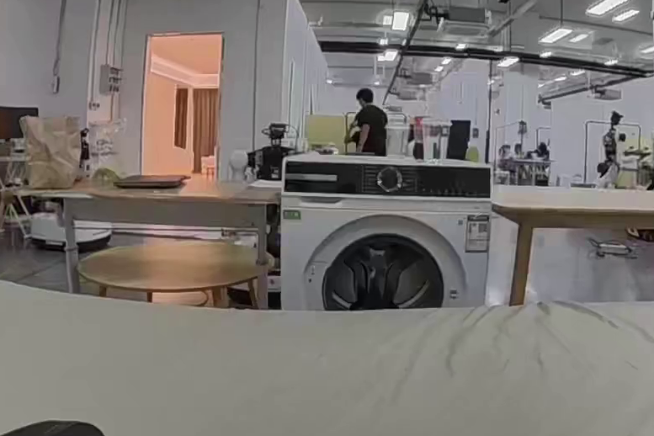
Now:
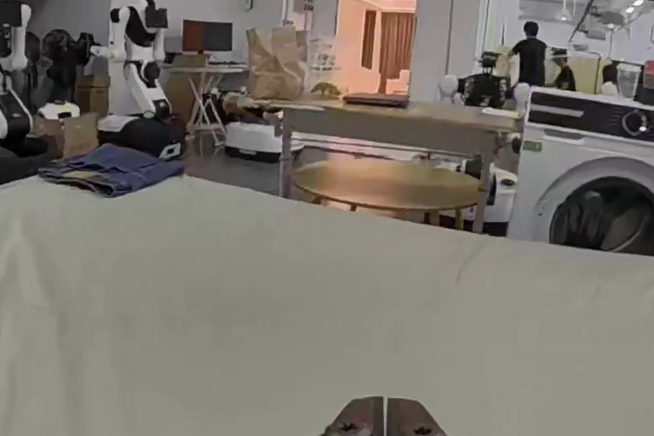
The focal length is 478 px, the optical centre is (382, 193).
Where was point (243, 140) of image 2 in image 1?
[48, 232]
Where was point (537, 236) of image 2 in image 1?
[305, 302]
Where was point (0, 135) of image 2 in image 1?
out of view
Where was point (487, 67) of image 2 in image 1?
[276, 139]
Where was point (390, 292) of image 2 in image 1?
[105, 375]
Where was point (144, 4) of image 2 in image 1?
out of view
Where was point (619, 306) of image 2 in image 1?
[341, 366]
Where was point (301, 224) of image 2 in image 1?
[44, 313]
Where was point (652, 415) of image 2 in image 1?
out of view
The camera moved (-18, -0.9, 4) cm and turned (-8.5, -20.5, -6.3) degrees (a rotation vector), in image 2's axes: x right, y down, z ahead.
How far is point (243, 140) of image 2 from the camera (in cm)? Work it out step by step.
Same point in image 1: (48, 232)
Lens distortion: too large to triangulate
Depth by eye ≈ 389.1 cm
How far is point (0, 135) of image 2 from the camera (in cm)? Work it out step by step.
Same point in image 1: out of view, so can't triangulate
Depth by eye ≈ 220.8 cm
